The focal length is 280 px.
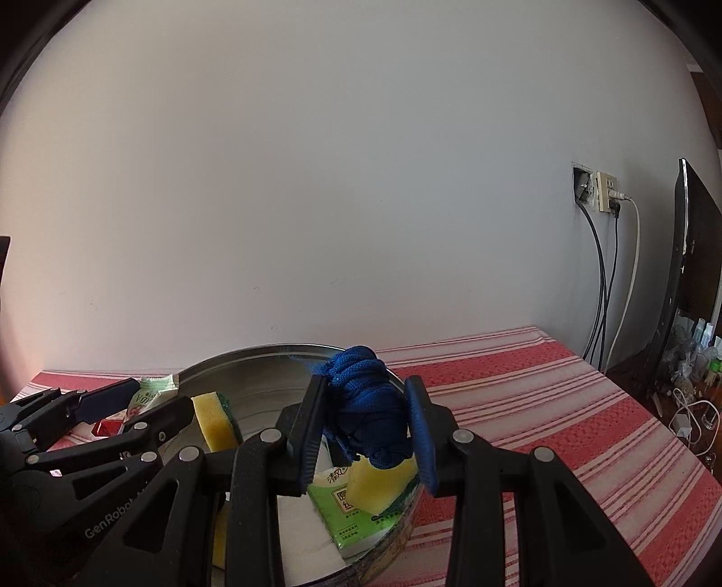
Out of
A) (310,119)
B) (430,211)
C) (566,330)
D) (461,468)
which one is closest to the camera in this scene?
(461,468)

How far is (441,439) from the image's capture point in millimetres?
76

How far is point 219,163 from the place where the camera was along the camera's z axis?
1.019 ft

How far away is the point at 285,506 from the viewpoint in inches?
6.77

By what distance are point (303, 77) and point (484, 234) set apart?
0.36 m

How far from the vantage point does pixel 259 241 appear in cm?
36.3

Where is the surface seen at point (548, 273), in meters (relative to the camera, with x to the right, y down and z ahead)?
(0.349, -0.058, 0.445)

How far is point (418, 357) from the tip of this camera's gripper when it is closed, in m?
0.29

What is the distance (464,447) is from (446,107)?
16.82 inches

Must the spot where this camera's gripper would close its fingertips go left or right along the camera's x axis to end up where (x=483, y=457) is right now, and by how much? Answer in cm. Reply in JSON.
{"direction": "right", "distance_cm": 3.2}

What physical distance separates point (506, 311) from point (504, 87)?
403 mm

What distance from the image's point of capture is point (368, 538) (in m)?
0.13

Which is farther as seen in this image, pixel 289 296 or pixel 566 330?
pixel 566 330

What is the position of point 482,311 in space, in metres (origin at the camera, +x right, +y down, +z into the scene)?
(0.201, 0.013, 0.447)

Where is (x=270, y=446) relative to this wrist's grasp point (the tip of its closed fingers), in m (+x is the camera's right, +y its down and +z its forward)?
(-0.029, 0.005, -0.060)

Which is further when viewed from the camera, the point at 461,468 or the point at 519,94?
the point at 519,94

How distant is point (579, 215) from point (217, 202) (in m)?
0.65

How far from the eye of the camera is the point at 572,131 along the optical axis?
13.66 inches

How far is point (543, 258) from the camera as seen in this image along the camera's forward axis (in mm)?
433

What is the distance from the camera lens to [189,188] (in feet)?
1.04

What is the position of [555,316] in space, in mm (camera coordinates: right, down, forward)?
(399, 27, 484)

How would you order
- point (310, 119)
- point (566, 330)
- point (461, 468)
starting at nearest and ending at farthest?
point (461, 468)
point (310, 119)
point (566, 330)

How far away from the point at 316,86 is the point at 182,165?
22.1 cm

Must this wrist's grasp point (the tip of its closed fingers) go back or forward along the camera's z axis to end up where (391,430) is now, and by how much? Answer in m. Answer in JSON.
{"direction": "back", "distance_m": 0.027}

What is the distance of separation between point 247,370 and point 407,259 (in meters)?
0.27

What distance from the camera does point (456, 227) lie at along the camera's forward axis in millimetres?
393
